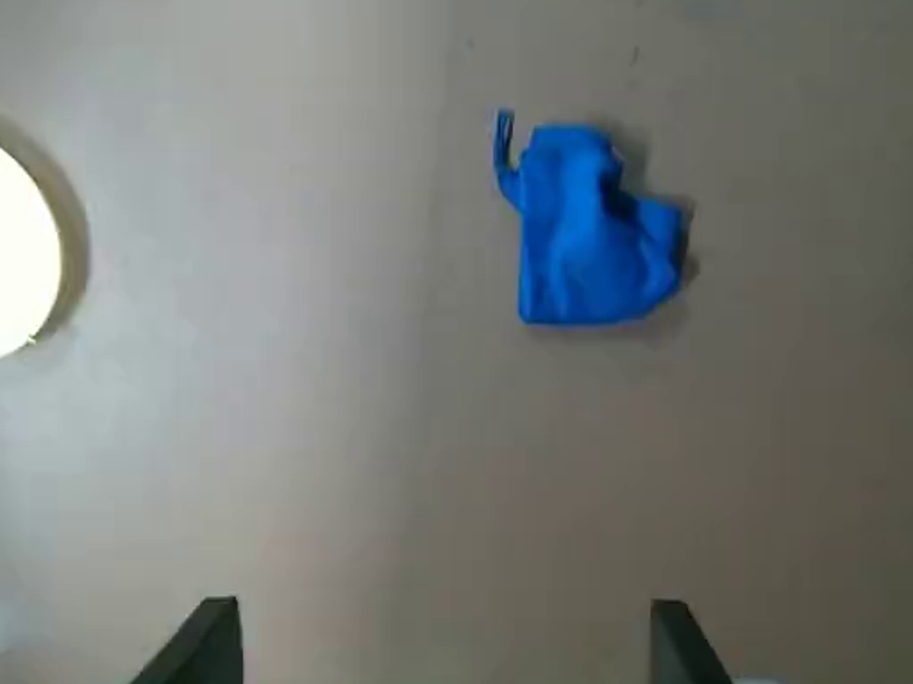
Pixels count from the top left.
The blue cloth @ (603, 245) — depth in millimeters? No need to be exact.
497 mm.
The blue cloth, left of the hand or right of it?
Right.
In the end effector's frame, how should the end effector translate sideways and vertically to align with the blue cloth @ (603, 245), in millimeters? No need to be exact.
Right 89 mm; up 99 mm.
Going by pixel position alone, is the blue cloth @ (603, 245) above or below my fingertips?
Above.
